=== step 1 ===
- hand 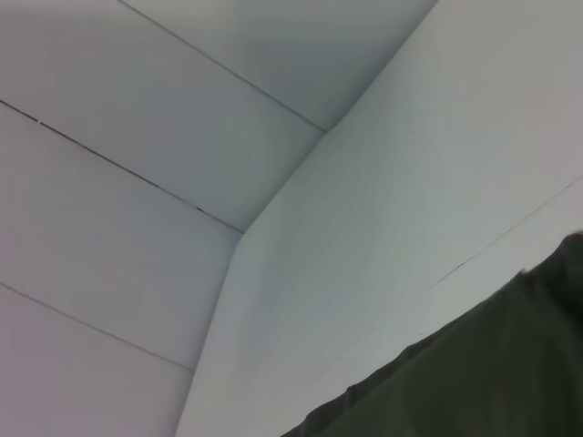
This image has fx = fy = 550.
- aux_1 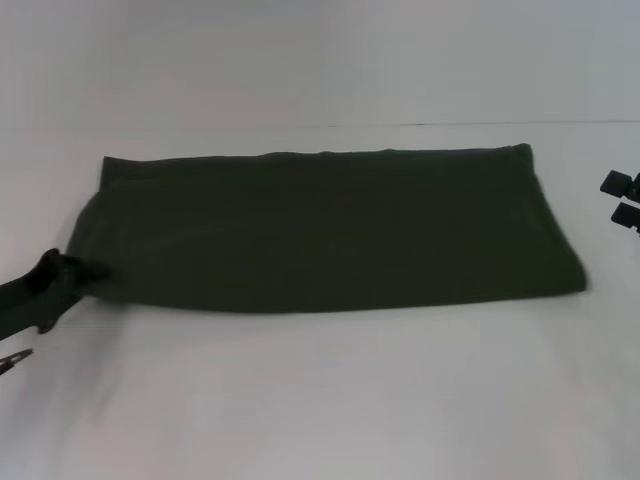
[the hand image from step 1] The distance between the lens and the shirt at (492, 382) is 361 mm.
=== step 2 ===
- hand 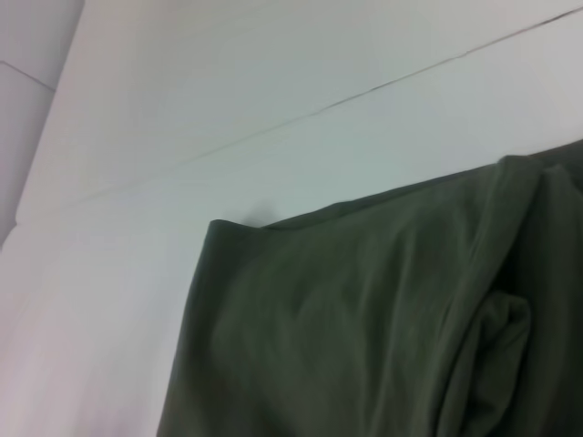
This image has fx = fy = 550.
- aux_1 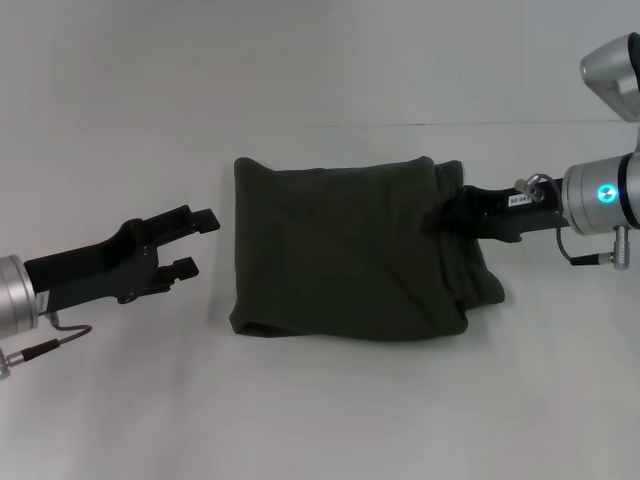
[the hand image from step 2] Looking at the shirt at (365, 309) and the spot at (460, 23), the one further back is the spot at (460, 23).
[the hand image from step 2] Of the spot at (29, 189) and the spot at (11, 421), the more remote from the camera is the spot at (29, 189).
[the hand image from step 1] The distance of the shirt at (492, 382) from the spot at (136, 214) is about 987 mm.
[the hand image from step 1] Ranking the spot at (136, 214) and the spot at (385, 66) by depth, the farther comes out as the spot at (136, 214).
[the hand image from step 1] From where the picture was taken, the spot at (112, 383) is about 989 mm away.
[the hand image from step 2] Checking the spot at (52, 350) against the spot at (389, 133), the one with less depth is the spot at (389, 133).
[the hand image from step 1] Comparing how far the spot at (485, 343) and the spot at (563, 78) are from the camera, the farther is the spot at (563, 78).
